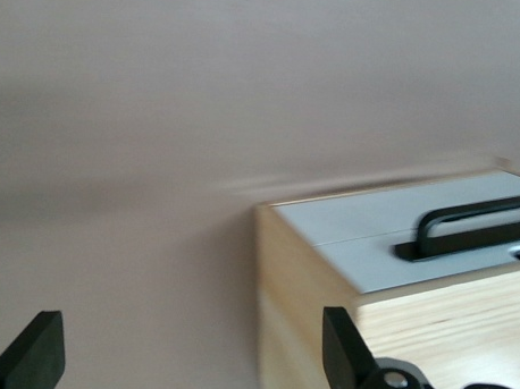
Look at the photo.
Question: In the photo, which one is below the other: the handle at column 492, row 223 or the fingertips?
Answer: the fingertips

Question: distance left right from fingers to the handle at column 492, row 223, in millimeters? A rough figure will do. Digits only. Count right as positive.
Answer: 253

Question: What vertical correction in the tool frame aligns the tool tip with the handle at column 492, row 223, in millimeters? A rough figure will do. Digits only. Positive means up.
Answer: -24

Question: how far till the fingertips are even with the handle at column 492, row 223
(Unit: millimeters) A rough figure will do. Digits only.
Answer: 230

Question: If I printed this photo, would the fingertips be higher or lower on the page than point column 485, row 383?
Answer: higher

